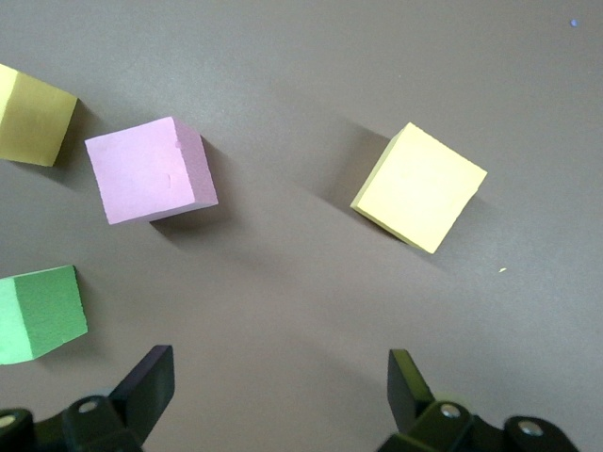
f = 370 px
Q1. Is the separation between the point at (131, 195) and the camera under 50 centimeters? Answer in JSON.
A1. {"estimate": true}

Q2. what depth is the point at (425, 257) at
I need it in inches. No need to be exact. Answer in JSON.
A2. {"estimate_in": 12}

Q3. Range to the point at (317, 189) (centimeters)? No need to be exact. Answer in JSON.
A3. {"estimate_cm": 30}

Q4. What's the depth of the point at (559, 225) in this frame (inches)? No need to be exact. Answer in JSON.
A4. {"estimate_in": 11}

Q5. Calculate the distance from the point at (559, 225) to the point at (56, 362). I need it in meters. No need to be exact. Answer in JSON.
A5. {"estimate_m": 0.44}

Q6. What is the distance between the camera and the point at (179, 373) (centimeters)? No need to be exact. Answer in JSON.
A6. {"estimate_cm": 31}

